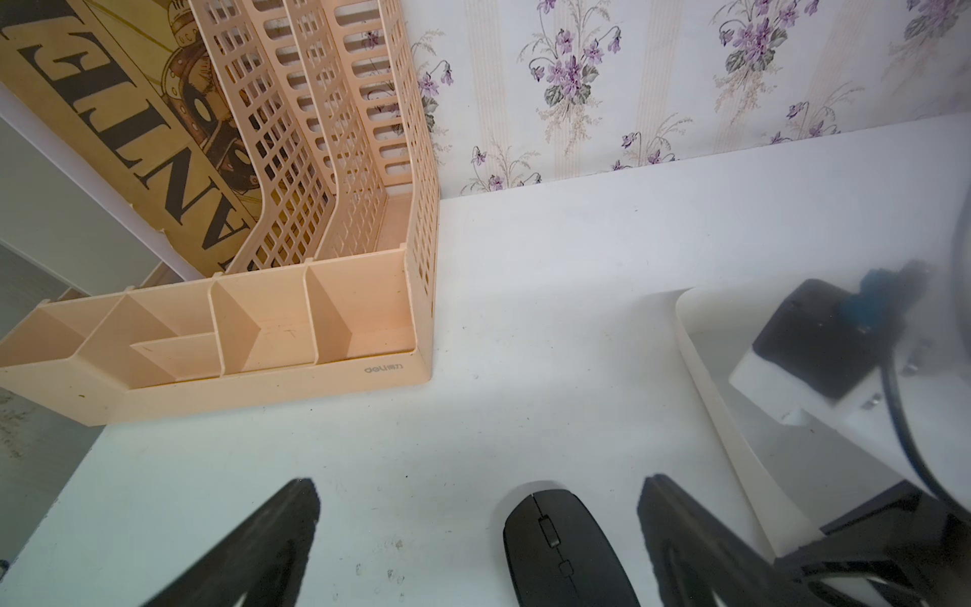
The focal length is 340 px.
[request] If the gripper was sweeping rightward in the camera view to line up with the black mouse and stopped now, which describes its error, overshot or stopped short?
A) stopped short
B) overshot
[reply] A) stopped short
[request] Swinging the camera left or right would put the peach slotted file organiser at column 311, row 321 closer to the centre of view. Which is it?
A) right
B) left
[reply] B) left
